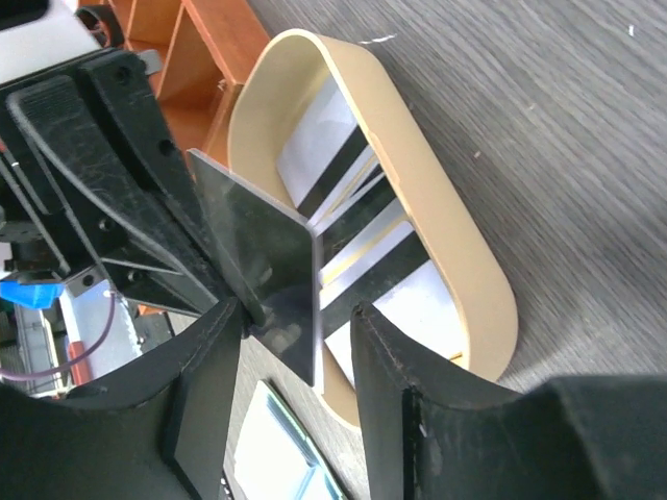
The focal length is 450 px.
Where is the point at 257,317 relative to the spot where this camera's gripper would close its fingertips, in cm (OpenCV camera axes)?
(-1.4, 0.5, 1.4)

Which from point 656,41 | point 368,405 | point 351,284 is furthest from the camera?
point 351,284

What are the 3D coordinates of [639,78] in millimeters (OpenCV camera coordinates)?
(96, -54, 149)

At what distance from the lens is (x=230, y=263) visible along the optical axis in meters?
0.160

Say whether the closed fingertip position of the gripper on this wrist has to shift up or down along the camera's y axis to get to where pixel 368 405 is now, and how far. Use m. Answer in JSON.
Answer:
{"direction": "down", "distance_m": 0.018}

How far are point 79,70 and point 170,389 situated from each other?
0.481ft

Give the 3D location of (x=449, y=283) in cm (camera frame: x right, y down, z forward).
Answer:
(3.9, 1.2, 15.7)

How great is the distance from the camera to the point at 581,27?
160 millimetres

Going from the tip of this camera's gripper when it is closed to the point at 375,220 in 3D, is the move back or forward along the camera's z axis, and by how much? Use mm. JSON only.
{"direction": "forward", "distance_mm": 65}

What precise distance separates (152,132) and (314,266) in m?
0.095

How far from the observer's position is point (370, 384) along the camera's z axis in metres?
0.107

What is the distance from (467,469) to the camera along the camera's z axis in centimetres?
5.5

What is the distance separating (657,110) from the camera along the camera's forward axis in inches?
5.77

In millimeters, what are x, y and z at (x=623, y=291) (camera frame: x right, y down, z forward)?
(98, 14, 158)

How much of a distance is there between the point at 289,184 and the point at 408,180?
0.111 metres

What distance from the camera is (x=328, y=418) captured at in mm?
288

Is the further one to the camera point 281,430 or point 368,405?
point 281,430

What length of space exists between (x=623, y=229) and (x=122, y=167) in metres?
0.180

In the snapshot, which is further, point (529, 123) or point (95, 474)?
point (529, 123)

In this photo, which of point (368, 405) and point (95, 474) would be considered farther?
point (368, 405)

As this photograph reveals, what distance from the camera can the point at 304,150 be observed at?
10.12 inches

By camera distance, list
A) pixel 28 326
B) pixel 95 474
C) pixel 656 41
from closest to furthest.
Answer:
pixel 95 474 < pixel 656 41 < pixel 28 326

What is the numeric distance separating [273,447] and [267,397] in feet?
0.115

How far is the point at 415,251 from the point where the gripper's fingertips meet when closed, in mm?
57

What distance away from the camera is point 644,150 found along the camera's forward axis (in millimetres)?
150

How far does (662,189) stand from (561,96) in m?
0.046

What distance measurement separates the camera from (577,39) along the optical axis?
0.161 meters
